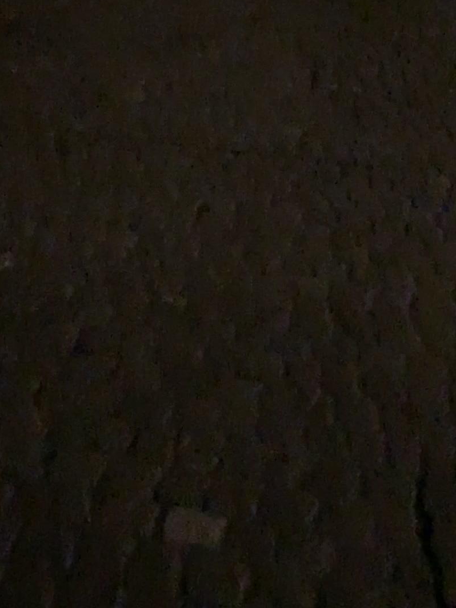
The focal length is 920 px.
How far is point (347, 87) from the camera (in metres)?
3.93

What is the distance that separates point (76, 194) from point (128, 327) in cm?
78

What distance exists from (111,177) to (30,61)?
4.55 feet

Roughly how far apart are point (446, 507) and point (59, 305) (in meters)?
1.04

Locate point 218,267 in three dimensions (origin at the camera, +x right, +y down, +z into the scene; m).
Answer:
(-0.03, -0.10, 2.50)

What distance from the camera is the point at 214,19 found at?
4.83 metres

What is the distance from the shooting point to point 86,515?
169 centimetres

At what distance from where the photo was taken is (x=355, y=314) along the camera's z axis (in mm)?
2325

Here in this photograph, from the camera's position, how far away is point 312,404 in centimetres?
200

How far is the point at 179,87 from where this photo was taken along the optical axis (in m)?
3.82

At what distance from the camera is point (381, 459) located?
6.11 ft

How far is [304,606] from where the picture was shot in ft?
5.06

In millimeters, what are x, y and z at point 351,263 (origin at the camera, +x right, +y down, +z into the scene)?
(343, -114, 2559)

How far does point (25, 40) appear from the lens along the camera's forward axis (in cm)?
438

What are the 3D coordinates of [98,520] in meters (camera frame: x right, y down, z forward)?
(-0.23, 0.38, 1.68)

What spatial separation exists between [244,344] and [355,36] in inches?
116

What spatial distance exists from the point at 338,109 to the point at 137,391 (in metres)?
2.04
